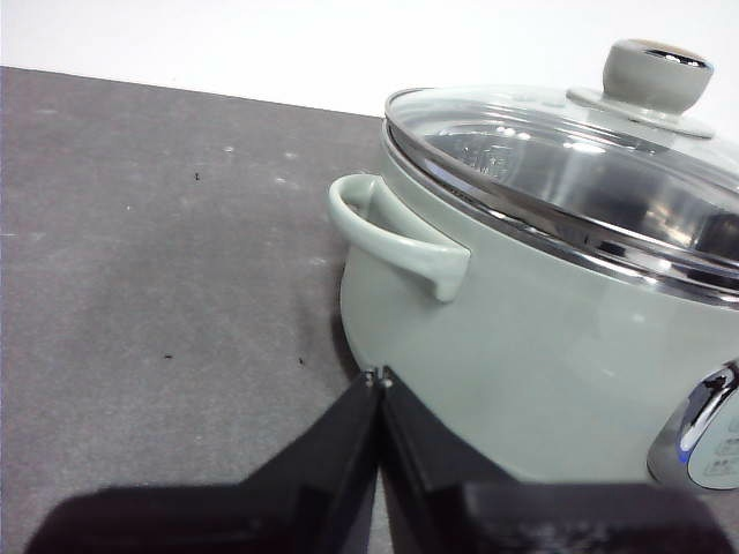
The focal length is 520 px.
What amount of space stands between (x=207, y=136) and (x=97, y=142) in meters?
0.111

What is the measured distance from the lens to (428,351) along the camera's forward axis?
0.238 metres

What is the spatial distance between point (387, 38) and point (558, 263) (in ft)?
2.131

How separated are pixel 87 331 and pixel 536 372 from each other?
24.2cm

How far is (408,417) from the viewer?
0.332ft

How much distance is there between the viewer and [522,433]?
0.729ft

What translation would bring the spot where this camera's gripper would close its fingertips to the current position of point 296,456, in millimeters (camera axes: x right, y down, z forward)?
(-14, 3, -46)

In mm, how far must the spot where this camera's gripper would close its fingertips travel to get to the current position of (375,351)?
138

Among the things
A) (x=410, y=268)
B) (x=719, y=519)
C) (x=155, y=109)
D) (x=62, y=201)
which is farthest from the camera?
(x=155, y=109)

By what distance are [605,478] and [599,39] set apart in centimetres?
78.2

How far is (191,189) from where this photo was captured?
46.5 centimetres

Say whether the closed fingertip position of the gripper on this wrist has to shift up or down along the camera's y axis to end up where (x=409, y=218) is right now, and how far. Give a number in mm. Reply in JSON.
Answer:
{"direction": "up", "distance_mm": 53}

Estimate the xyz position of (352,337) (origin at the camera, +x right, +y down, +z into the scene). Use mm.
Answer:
(-14, 34, 294)

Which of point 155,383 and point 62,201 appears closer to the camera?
point 155,383

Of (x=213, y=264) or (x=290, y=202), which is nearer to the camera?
(x=213, y=264)

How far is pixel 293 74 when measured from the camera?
2.434ft

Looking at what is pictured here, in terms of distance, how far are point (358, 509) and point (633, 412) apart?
0.145m

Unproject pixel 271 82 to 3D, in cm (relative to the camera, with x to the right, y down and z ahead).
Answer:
(-15.0, -27.5, 74.1)

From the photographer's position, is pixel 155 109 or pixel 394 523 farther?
pixel 155 109

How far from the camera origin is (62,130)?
0.514m

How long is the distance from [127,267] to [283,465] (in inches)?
12.20

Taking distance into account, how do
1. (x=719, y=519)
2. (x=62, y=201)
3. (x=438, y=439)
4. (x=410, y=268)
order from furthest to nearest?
(x=62, y=201) > (x=719, y=519) > (x=410, y=268) > (x=438, y=439)

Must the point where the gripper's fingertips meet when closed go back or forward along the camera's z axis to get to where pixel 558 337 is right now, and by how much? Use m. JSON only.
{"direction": "forward", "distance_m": 0.067}

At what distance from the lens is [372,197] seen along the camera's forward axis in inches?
10.07

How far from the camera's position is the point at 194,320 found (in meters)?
0.321

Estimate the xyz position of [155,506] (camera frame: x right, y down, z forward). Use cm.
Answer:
(-2.3, 2.4, 5.5)

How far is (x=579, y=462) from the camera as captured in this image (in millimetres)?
219
